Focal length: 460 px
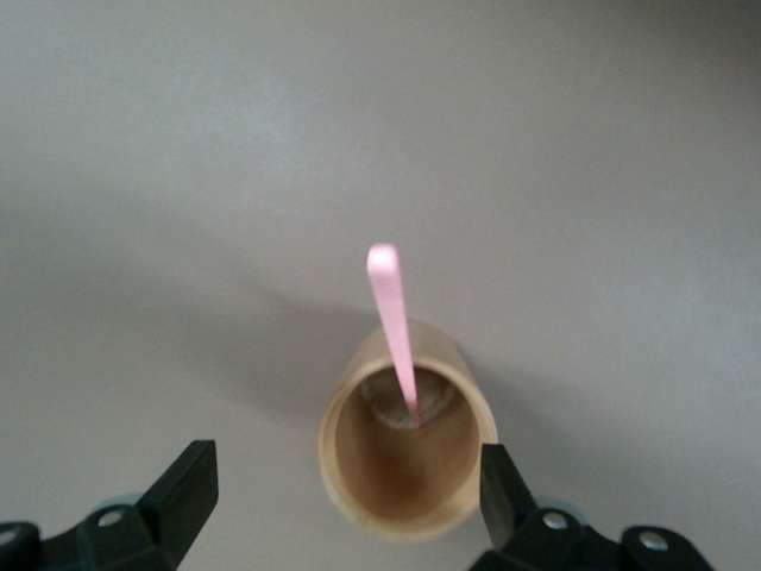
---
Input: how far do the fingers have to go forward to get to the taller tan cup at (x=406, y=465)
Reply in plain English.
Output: The taller tan cup at (x=406, y=465) is 3.8 in ahead.
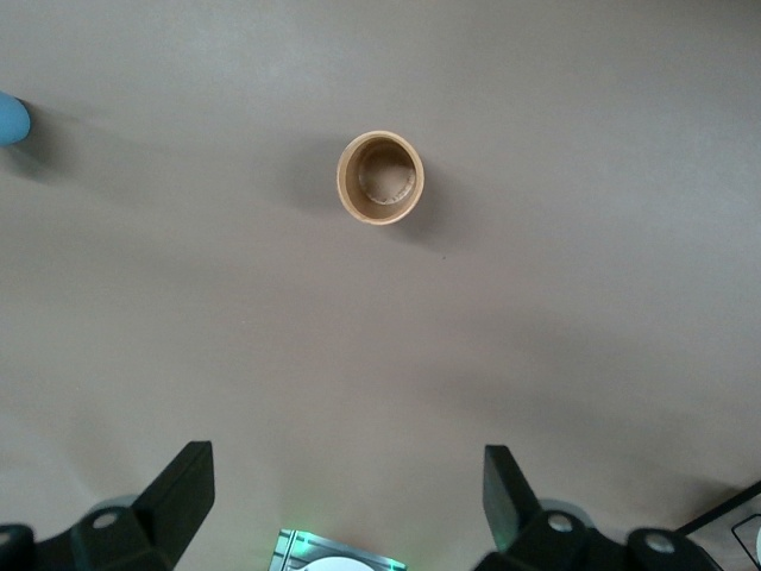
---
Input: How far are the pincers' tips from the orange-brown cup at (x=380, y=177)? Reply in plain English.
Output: 16.2 in away.
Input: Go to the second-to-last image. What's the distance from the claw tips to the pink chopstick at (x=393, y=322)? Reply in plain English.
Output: The pink chopstick at (x=393, y=322) is 2.6 in away.
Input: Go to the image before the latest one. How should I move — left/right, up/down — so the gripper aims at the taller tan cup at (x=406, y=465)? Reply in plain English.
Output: Adjust 1.0 in right and 2.2 in down.
